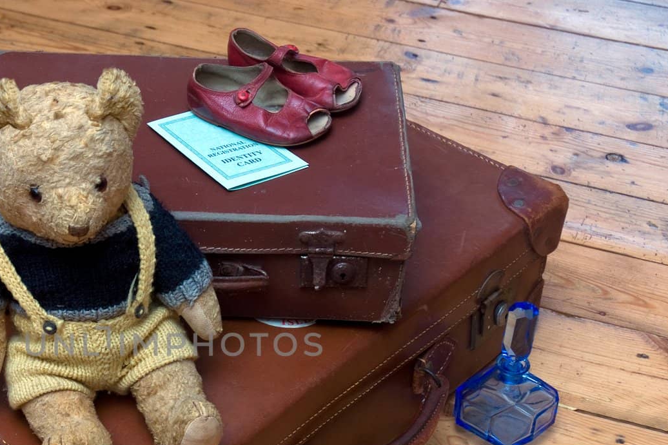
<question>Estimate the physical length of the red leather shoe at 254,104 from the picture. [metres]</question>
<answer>0.13 m</answer>
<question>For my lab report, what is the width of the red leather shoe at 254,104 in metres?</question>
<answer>0.07 m</answer>
